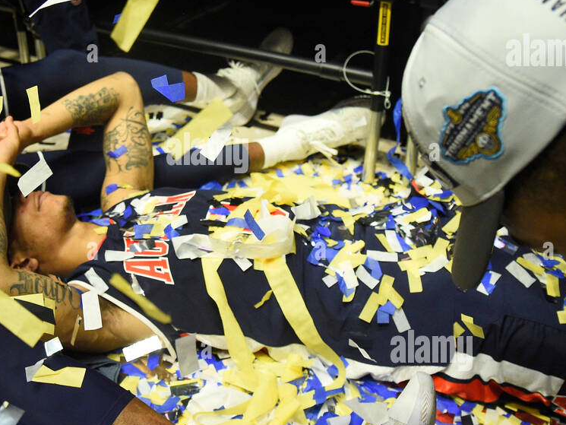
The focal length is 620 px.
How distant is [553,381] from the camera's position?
131 centimetres

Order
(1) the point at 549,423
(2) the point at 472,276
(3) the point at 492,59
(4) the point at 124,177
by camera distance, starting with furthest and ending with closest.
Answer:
(4) the point at 124,177, (1) the point at 549,423, (2) the point at 472,276, (3) the point at 492,59

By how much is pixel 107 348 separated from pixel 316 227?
1.93 feet

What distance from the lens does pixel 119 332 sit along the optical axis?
4.56ft

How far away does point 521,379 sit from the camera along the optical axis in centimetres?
133

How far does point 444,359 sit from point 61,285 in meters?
0.83

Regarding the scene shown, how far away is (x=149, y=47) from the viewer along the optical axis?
2970mm

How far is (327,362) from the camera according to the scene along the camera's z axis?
56.4 inches

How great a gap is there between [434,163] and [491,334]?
627 mm

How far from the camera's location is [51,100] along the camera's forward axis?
1954mm

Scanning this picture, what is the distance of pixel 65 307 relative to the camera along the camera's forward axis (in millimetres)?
1296

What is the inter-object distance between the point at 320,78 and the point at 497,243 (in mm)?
1451

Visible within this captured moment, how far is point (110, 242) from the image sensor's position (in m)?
1.45

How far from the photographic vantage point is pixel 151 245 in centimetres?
142

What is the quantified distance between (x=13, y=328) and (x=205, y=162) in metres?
0.87

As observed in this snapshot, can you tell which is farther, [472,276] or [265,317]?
[265,317]

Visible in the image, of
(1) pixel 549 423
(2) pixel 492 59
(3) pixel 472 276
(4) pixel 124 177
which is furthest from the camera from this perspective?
(4) pixel 124 177

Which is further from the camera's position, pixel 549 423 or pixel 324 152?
pixel 324 152

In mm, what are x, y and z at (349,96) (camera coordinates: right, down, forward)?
(262, -470, 2555)

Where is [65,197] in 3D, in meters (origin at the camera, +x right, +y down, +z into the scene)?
(-0.55, -0.04, 1.51)

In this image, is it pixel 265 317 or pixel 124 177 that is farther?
pixel 124 177

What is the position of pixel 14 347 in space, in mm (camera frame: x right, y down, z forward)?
(-507, 256, 1132)

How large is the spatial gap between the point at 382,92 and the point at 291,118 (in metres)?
0.34
